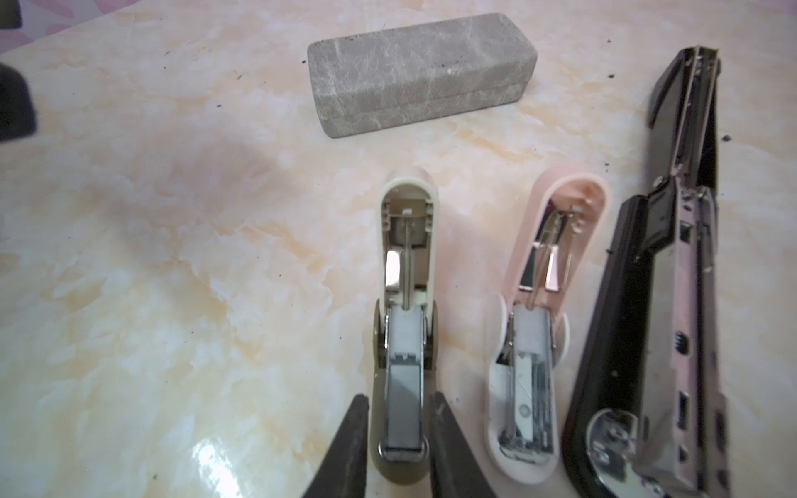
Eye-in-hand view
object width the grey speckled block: 68 mm
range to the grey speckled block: 185 mm
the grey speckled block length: 157 mm
